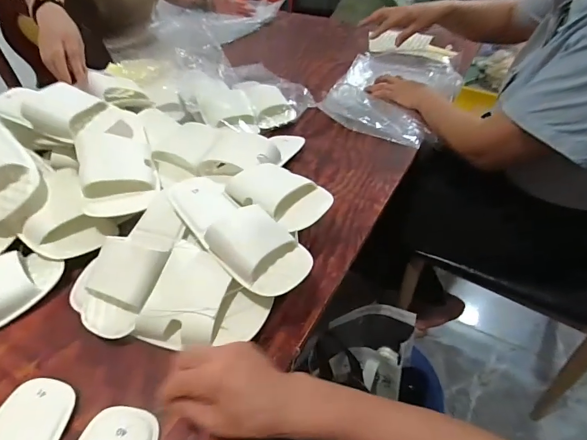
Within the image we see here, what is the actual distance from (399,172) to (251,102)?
1.174ft

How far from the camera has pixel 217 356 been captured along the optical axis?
330 mm

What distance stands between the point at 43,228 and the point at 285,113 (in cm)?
51.2

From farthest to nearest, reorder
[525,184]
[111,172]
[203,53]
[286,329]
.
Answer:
1. [203,53]
2. [525,184]
3. [111,172]
4. [286,329]

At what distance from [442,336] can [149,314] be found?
3.372 ft

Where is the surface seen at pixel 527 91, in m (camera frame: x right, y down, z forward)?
(0.365, -0.202, 0.592)

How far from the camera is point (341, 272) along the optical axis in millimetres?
540

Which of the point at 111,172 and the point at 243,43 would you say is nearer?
the point at 111,172

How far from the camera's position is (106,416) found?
1.264ft

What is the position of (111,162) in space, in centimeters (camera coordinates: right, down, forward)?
(-27.9, -8.9, 58.0)

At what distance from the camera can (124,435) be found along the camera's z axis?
1.233 feet

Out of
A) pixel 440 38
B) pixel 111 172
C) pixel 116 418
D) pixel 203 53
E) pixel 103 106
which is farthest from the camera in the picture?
pixel 440 38

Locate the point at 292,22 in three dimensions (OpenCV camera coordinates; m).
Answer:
(-0.004, -0.712, 1.364)

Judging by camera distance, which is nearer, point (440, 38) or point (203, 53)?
point (203, 53)

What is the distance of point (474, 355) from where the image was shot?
3.751 feet

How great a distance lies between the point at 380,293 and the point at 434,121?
451 millimetres

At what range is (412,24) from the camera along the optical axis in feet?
2.683

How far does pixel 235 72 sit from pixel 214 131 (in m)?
0.374

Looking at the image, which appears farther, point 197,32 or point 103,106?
point 197,32

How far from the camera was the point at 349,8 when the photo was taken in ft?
7.630

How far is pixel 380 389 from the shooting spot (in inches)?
32.57

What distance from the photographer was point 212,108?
2.607 ft

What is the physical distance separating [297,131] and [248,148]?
0.210m
